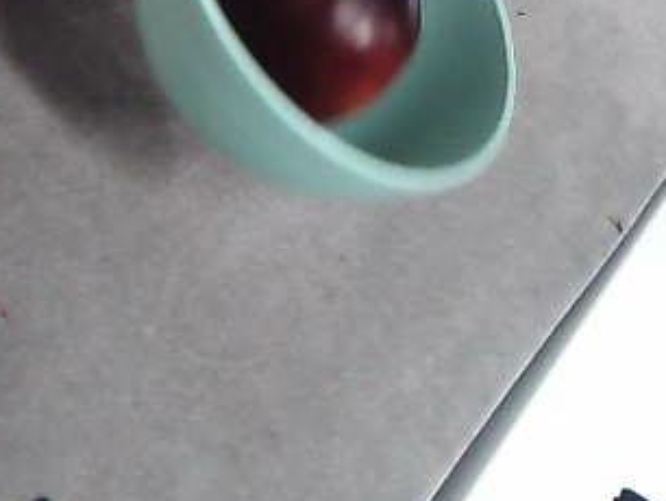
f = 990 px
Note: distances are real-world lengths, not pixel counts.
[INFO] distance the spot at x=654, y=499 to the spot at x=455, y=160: 20 centimetres.
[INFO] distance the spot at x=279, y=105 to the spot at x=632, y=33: 31 centimetres.
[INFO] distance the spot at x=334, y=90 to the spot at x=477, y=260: 13 centimetres.
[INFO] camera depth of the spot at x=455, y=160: 31 centimetres.
